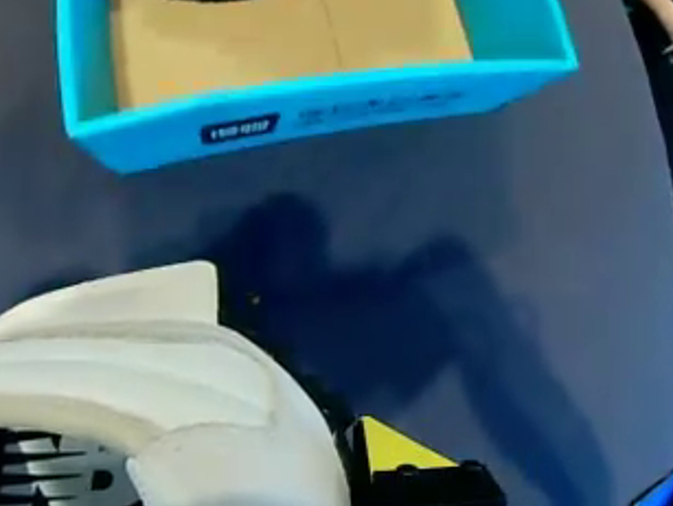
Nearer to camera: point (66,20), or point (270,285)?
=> That would be point (66,20).
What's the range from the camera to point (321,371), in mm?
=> Depth: 409 millimeters.
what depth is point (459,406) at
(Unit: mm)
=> It's 443 millimeters away.
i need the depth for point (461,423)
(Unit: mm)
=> Around 444 millimeters.
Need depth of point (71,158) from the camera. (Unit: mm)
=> I'd say 353 millimeters.
